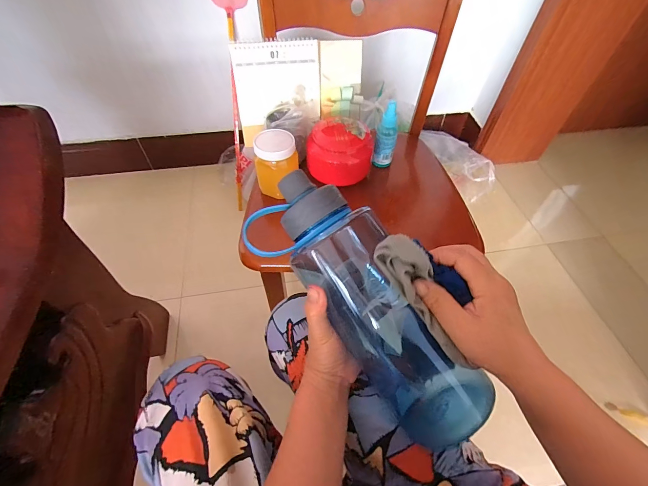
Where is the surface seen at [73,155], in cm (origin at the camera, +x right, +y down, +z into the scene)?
(-80.2, -28.1, 101.4)

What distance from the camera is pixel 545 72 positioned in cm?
101.3

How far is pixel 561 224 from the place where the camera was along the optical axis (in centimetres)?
115.7

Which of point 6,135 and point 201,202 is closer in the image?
point 6,135

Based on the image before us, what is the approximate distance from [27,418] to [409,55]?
1.236 metres

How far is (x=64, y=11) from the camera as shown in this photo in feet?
2.837

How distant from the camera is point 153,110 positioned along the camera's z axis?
1.089 metres

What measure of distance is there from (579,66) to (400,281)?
4.082 feet

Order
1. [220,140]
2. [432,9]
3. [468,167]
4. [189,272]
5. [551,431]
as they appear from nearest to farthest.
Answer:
[551,431] → [432,9] → [189,272] → [468,167] → [220,140]

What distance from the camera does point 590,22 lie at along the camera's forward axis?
943 millimetres

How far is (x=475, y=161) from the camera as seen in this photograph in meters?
1.103

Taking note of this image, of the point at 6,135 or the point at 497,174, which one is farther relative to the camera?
the point at 497,174

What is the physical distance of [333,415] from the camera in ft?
1.071

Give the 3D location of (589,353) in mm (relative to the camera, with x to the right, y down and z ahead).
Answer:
(734, 305, 873)

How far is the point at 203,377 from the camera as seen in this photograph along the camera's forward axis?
0.365 meters

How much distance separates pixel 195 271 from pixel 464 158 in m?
0.982

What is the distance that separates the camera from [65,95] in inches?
36.99

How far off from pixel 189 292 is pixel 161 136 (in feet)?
2.023

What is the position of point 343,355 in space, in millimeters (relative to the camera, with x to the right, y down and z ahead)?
(20, 118, 332)

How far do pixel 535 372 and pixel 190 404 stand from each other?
342mm

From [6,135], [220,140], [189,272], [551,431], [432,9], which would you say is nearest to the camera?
[551,431]

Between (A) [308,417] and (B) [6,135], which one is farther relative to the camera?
(B) [6,135]

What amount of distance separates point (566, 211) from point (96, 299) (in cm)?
144.0
